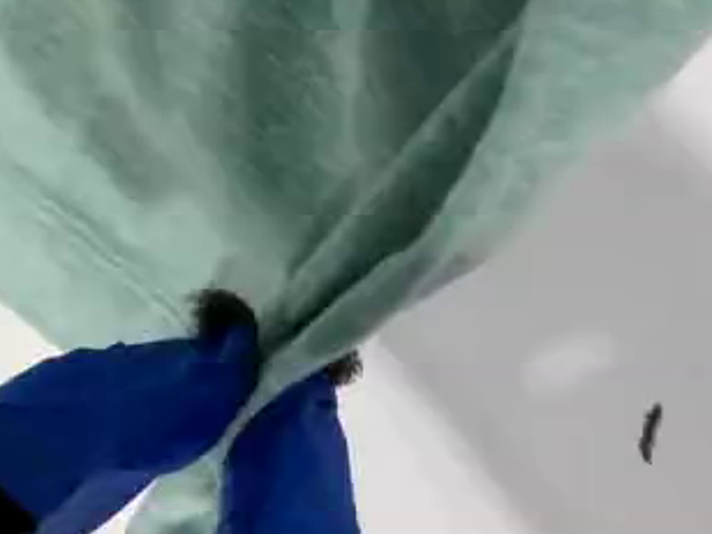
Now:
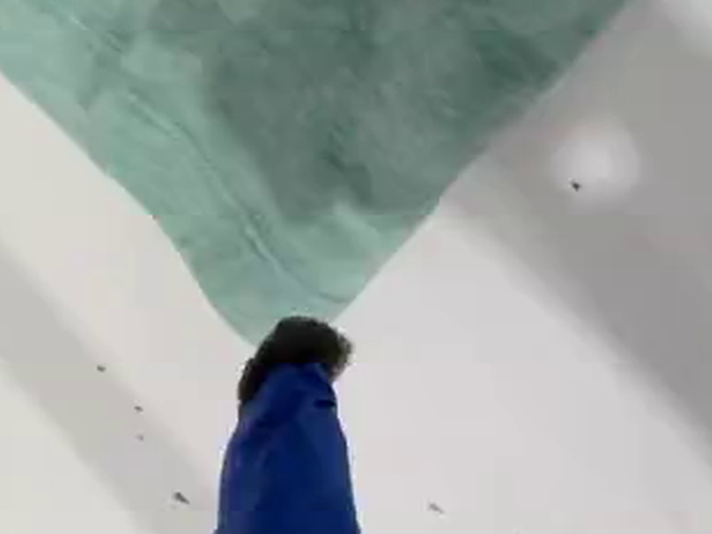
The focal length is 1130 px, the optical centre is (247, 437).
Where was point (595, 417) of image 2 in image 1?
out of view
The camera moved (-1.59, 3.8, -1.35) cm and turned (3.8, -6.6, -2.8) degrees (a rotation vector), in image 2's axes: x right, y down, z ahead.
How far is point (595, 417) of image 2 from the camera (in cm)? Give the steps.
Same point in image 1: out of view, so can't triangulate
Depth by eye: about 21.5 cm
